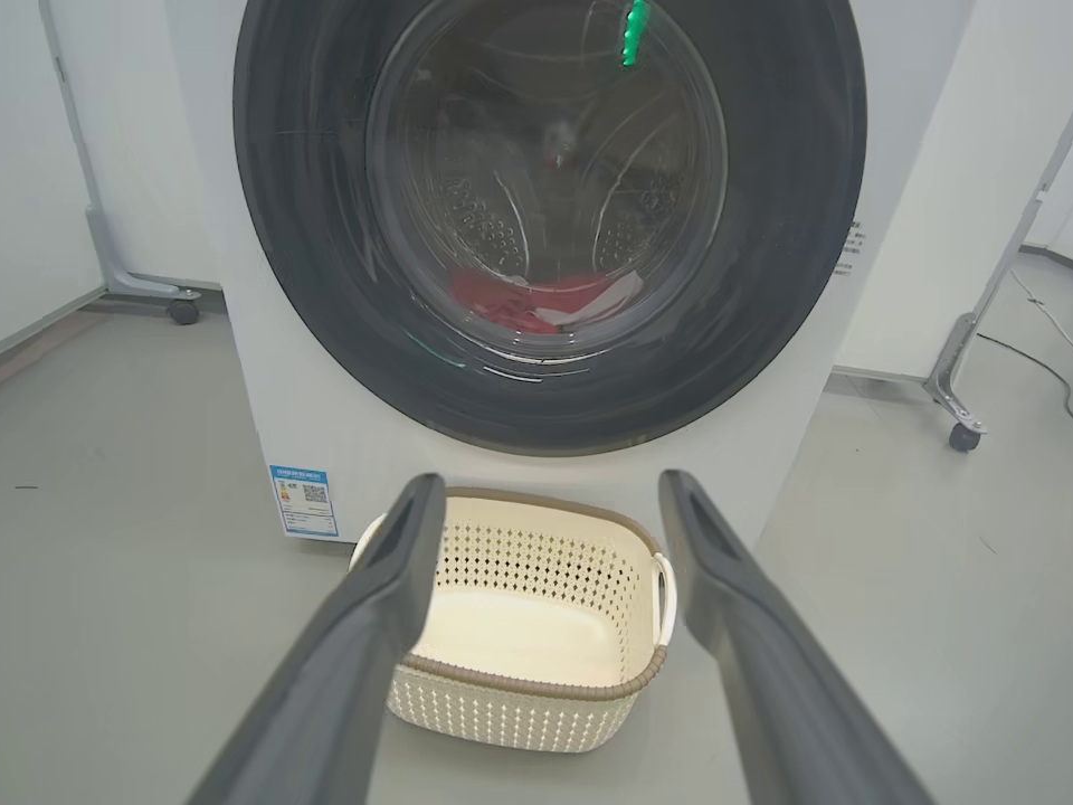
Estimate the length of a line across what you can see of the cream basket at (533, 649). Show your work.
Physical span ≈ 23.4 cm
Edges: (507, 746), (573, 504)
Span in the image = √((573 − 507)² + (746 − 504)²) = 251 px
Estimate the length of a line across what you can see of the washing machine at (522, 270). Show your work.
Physical span ≈ 55.3 cm
Edges: (220, 270), (866, 270)
Span in the image = 866 − 220 = 646 px
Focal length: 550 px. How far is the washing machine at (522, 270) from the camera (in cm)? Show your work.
Distance from the camera = focal length × physical span ÷ span in the image = 550 × 55.3 ÷ 646 = 47.1 cm
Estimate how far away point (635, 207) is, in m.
0.476
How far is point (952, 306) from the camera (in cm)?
105.3
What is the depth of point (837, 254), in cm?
40.3
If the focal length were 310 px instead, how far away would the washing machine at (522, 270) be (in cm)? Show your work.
Distance from the camera = focal length × physical span ÷ span in the image = 310 × 55.3 ÷ 646 = 26.5 cm
